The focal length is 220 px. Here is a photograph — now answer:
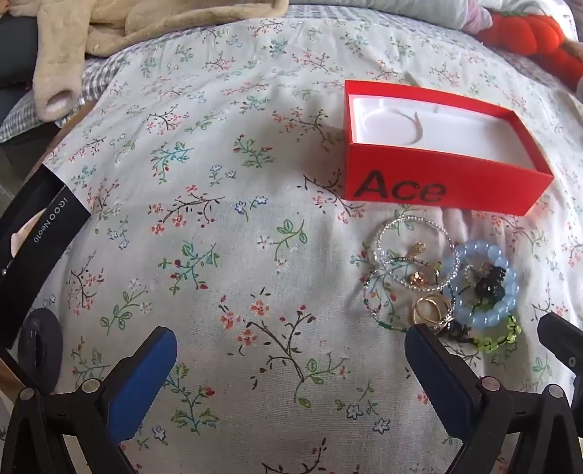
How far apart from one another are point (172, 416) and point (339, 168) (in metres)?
0.221

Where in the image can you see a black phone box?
[36,233]

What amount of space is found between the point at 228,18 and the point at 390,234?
48.3 cm

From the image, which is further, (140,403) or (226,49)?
(226,49)

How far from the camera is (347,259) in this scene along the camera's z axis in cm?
17.8

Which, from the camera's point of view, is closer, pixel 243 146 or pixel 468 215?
pixel 468 215

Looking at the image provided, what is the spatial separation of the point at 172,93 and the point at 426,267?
0.383m

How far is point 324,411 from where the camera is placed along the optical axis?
125mm

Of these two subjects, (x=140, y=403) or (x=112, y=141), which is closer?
(x=140, y=403)

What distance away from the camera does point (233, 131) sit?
0.246 metres

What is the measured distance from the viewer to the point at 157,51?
38.7 cm

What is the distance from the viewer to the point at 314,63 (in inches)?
13.97

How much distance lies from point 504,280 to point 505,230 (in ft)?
0.165

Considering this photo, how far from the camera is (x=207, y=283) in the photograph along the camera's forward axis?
167 mm

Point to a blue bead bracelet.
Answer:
[506,306]

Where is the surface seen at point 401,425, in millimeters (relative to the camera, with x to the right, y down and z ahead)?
(61, 100, 116)

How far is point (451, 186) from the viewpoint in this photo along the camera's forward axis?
0.173 meters

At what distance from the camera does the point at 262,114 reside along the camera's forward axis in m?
0.258

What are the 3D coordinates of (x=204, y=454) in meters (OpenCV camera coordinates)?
(-0.049, 0.116, 0.110)
